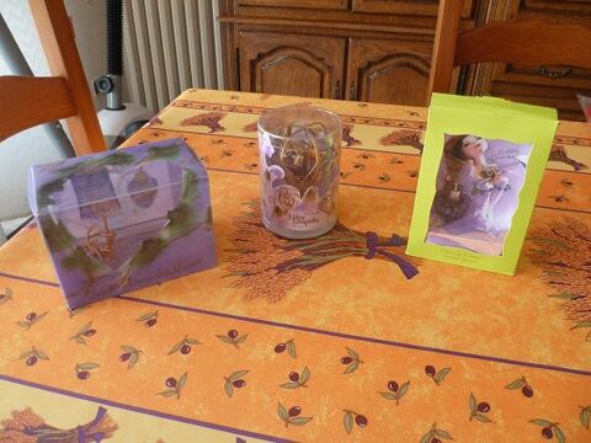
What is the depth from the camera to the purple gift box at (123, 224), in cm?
53.0
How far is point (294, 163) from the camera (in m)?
0.548
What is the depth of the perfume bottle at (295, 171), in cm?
59.7
